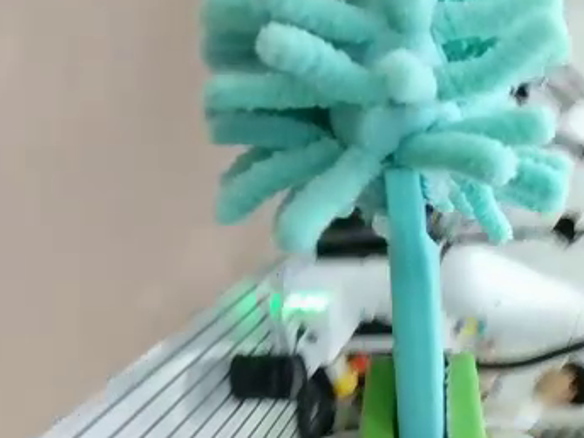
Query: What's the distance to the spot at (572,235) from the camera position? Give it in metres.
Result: About 2.429m.
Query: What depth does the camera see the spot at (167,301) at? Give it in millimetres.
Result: About 552mm.
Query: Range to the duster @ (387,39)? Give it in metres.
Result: About 0.119m.
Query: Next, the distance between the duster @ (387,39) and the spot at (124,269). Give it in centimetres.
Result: About 41.7cm.
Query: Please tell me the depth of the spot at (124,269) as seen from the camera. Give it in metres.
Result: About 0.497m.
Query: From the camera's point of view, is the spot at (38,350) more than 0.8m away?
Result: No.
